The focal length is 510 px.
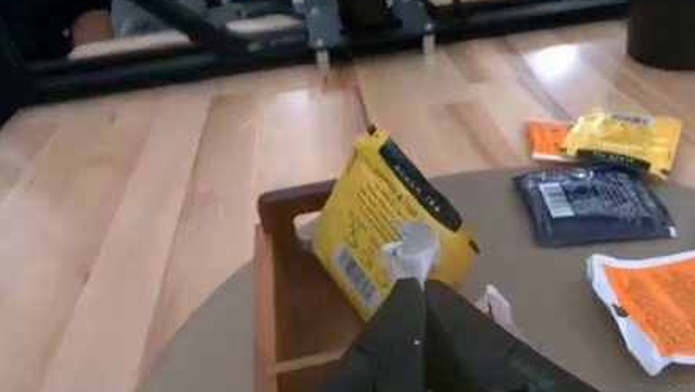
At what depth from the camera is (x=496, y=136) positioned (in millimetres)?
369

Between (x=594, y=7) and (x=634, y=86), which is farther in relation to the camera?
(x=594, y=7)

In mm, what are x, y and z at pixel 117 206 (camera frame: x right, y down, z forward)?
(-157, 7, 358)

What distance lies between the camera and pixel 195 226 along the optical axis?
1.075ft

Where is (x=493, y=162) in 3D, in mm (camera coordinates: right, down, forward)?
(100, -23, 344)

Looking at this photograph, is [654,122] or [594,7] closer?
[654,122]

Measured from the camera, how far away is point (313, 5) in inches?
23.60

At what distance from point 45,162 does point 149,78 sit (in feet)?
0.466

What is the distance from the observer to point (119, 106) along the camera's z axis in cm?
50.0

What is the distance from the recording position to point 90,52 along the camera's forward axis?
59.0 centimetres

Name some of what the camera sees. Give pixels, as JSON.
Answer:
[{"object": "yellow packet", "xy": [381, 231]}]

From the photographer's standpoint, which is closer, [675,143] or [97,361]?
[97,361]

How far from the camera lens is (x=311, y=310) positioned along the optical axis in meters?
0.243

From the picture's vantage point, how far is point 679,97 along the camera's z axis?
385mm

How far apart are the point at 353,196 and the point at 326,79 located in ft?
1.001

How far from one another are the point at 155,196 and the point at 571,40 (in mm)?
413

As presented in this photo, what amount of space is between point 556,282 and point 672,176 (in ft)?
0.415

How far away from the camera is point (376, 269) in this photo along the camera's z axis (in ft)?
0.676
